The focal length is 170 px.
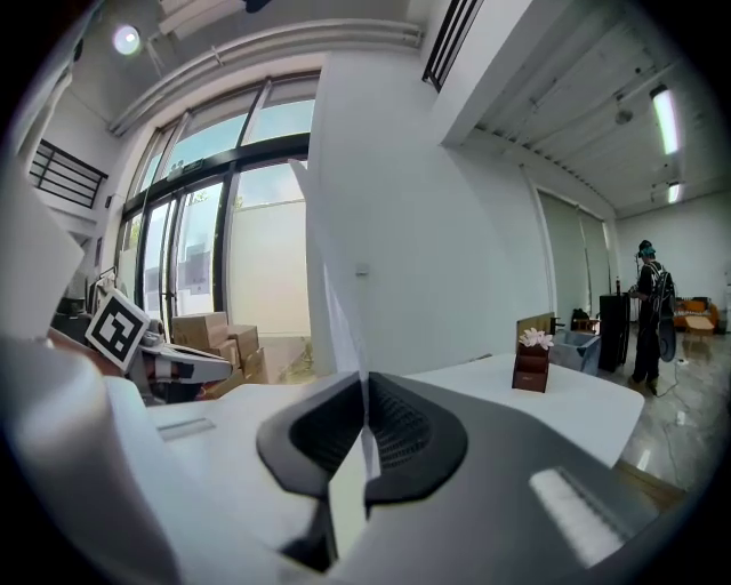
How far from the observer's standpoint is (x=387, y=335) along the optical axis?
1148mm

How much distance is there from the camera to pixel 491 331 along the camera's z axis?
1218 mm

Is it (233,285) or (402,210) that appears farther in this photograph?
(233,285)

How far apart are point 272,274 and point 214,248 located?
0.709 meters

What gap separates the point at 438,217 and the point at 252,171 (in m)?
1.934

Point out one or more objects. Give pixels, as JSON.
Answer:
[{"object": "person", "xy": [647, 307]}]

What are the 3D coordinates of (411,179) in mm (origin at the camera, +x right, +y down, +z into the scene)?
(341, -856, 1197)

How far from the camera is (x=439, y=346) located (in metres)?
1.175

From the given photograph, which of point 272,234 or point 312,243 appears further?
point 272,234

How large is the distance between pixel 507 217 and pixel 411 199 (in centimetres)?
96.6

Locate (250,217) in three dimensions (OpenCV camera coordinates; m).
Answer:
(-1.151, -0.705, 1.433)

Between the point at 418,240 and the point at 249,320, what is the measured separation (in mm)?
1606

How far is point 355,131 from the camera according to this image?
1.172 m

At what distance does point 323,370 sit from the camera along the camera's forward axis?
1.084m

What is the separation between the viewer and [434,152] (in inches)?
48.24

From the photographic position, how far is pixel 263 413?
0.390 metres

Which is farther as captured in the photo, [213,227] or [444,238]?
[213,227]

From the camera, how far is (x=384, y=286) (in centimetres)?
115.7
